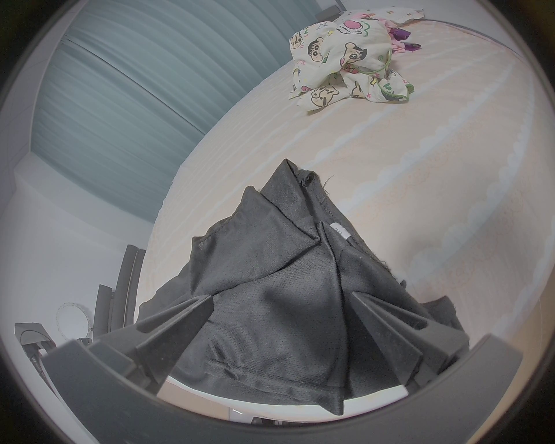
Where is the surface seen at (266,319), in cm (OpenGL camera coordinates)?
(-0.9, -8.0, -11.0)

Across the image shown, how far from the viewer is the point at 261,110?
0.409 meters

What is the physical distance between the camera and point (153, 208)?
70.58 inches

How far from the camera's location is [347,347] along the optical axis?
2.77 inches

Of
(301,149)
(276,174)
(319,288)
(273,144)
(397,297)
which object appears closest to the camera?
(397,297)

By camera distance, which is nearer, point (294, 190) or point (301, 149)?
point (294, 190)

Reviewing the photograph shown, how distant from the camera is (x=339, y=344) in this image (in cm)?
7.3

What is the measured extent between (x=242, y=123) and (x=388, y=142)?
0.495 meters

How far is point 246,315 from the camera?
12.2 centimetres

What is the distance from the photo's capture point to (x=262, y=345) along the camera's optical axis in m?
0.101

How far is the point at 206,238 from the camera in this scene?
199 mm

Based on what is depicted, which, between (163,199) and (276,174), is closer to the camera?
(276,174)

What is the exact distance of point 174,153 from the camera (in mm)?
1342

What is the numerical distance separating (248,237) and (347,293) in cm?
11.6

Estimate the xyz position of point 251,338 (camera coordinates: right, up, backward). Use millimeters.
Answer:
(-22, -102, -110)

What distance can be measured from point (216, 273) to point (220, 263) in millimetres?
14

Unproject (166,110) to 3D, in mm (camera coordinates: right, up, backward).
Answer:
(-1040, 1052, -990)

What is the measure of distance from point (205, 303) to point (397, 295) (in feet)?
0.366

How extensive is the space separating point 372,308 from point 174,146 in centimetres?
187.7

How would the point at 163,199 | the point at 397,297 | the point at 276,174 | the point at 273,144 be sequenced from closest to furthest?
the point at 397,297 < the point at 276,174 < the point at 273,144 < the point at 163,199

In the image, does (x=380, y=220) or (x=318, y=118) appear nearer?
(x=380, y=220)

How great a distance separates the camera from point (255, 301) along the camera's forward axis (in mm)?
124

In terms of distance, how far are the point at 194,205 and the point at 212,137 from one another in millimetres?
572
